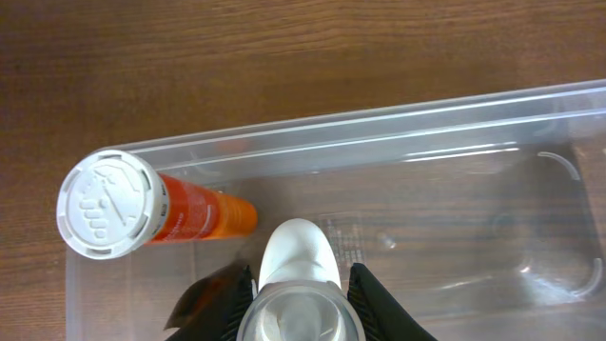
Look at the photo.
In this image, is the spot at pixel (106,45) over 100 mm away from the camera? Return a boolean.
true

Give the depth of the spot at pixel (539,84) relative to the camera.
Close to 234 mm.

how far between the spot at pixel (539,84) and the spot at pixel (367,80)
I'd say 132 mm.

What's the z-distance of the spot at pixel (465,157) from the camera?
Depth: 229 mm.

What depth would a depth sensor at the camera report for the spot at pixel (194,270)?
231 mm from the camera.

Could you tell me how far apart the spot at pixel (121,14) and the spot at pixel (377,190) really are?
268 mm

